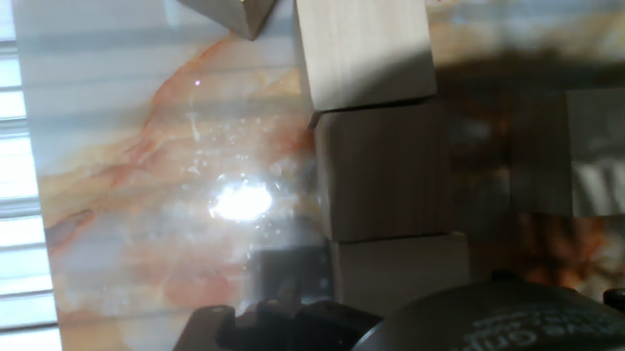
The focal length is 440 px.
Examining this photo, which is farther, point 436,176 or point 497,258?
point 497,258

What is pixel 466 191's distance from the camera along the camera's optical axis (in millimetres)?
266

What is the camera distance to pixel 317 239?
0.26m

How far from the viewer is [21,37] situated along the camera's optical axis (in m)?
0.25

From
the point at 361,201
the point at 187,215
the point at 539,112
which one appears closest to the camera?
the point at 361,201

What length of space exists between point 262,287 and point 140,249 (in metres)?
0.07

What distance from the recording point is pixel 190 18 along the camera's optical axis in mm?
257

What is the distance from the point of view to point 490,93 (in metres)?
0.27

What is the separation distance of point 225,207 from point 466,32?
0.18m

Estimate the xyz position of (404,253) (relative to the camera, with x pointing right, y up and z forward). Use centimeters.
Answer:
(4.0, -3.5, 20.4)

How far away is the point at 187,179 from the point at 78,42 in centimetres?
9.9

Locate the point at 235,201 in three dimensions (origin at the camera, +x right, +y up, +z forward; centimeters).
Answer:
(-4.8, -1.4, 25.7)

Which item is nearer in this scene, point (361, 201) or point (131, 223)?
point (361, 201)

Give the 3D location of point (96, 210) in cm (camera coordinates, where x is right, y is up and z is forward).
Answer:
(-12.6, -1.9, 25.2)

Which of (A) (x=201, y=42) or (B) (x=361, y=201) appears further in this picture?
(A) (x=201, y=42)

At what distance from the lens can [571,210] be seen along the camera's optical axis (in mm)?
210

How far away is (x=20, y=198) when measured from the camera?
0.820 feet

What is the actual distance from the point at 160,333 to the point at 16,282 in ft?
0.28

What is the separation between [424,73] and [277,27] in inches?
3.91

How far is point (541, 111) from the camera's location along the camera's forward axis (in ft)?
0.76

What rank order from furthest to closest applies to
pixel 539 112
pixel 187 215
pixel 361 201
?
pixel 187 215 > pixel 539 112 > pixel 361 201

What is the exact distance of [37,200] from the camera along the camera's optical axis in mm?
250

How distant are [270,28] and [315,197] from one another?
0.337 ft
